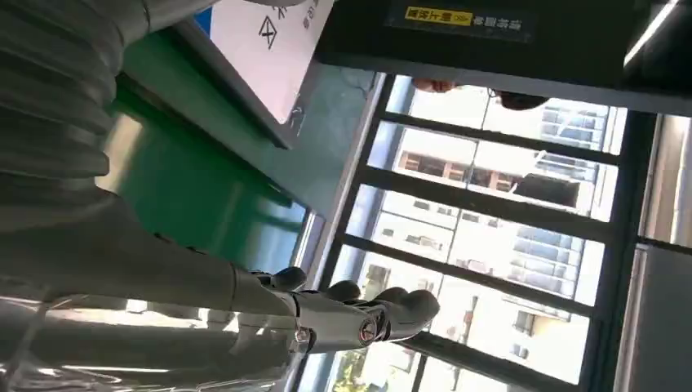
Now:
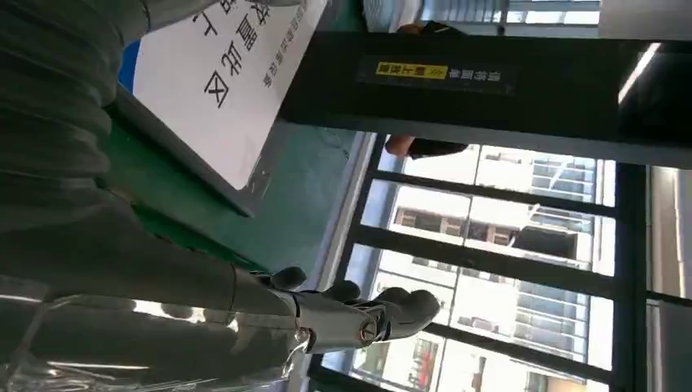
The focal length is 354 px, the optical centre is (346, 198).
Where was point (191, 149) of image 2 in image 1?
[248, 87]
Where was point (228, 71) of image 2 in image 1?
[277, 15]
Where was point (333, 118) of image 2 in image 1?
[363, 60]
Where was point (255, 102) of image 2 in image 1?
[296, 44]
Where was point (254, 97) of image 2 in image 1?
[295, 39]
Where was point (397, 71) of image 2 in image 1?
[425, 16]
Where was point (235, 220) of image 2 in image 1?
[276, 152]
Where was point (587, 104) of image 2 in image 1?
[598, 54]
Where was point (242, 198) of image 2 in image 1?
[283, 132]
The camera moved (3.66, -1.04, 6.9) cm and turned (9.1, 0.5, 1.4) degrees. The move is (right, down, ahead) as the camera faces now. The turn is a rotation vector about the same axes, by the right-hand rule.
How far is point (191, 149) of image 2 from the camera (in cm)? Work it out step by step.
In image 1: (248, 87)
Lens distortion: small
With the camera's turn undone = (248, 87) rotated by (-9.1, -0.5, -1.4) degrees = (246, 148)
Shift in x = 246 - 191 = 55 px
Pixels from centre = 246 - 346 = -100 px
Depth = (focal length × move right - pixels from centre × move ahead) / shift = (354 × 3.66 - (-100) × 6.9) / 55 = (1295.64 - (-690)) / 55 = 1985.64 / 55 = 36.1 cm
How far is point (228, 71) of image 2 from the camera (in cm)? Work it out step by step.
In image 1: (277, 15)
Lens distortion: small
With the camera's turn undone = (277, 15) rotated by (-9.1, -0.5, -1.4) degrees = (275, 83)
Shift in x = 275 - 228 = 47 px
Pixels from centre = 275 - 346 = -71 px
Depth = (focal length × move right - pixels from centre × move ahead) / shift = (354 × 3.66 - (-71) × 6.9) / 47 = (1295.64 - (-489.9)) / 47 = 1785.54 / 47 = 38.0 cm
